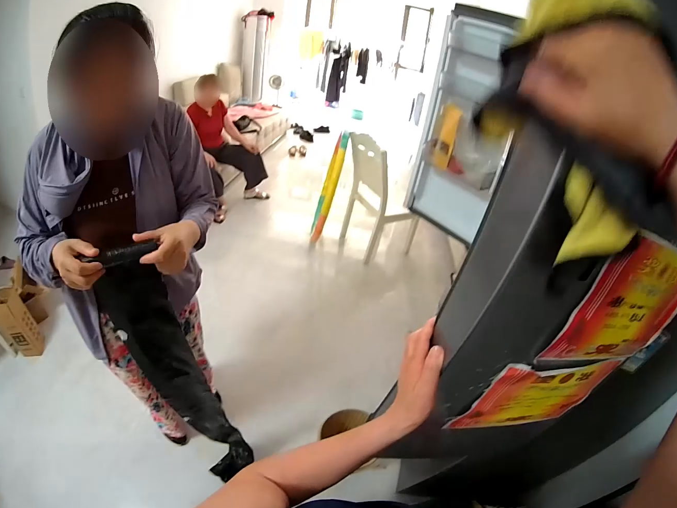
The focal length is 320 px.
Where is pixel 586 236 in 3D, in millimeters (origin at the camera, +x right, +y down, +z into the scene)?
(193, -10, 193)

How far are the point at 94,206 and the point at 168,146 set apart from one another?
0.699 ft

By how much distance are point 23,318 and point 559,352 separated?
7.300 feet

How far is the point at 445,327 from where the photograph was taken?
15.20 inches

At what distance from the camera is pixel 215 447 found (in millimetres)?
1182

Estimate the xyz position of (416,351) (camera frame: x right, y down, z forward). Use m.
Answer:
(0.103, 0.128, 0.400)

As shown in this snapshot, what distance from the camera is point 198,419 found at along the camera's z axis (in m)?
0.898

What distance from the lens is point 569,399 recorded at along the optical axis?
1.439ft

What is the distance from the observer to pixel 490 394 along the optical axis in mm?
394

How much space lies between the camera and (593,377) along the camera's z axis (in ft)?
1.273

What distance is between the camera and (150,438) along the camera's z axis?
1.142 m

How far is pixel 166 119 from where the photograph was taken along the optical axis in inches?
22.98

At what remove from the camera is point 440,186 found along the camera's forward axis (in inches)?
50.59

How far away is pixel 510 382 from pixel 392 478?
124.9cm

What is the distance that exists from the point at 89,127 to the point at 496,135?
59.9cm

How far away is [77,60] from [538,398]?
93.8cm

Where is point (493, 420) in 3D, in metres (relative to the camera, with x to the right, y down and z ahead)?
(0.278, 0.291, 0.460)
